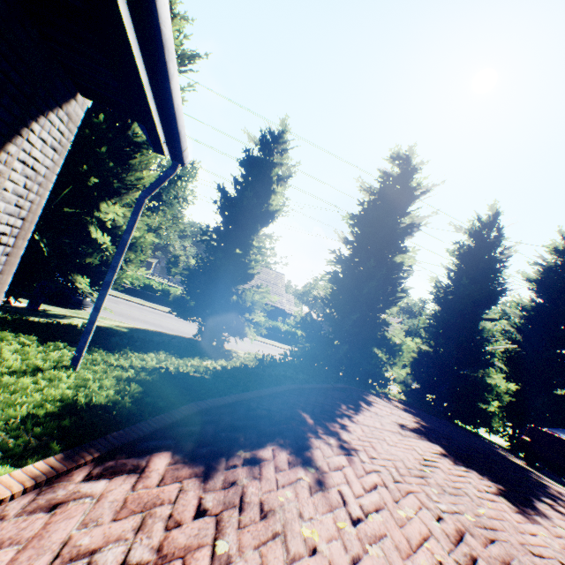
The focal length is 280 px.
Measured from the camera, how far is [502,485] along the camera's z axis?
4688mm

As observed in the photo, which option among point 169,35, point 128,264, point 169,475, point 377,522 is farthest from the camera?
point 128,264

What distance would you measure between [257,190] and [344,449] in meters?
8.65

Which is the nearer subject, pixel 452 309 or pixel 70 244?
pixel 70 244

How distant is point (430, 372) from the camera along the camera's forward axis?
13922 mm

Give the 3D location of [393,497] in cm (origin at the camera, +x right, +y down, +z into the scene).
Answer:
(122, 236, 310)

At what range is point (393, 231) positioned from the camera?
36.8 feet

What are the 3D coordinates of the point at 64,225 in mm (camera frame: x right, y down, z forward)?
(-6656, -1742, 8641)

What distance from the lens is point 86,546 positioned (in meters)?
1.63

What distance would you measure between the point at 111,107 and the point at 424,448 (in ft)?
24.0

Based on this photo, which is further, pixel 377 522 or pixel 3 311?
pixel 3 311

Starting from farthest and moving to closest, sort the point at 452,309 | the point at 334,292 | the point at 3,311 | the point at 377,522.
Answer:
the point at 452,309
the point at 334,292
the point at 3,311
the point at 377,522

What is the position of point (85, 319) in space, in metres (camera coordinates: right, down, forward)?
(-6.35, 1.18, 9.09)

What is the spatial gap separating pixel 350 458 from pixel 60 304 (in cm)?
1465

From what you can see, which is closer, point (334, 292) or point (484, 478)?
point (484, 478)

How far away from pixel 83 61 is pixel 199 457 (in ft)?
13.7

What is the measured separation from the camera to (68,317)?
873 cm

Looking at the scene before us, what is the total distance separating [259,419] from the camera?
396cm

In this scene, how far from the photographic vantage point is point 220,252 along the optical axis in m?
9.90

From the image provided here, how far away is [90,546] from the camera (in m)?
1.64

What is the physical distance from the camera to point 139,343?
25.2 feet

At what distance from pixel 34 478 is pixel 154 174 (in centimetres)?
987

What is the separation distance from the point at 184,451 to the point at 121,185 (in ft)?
32.3
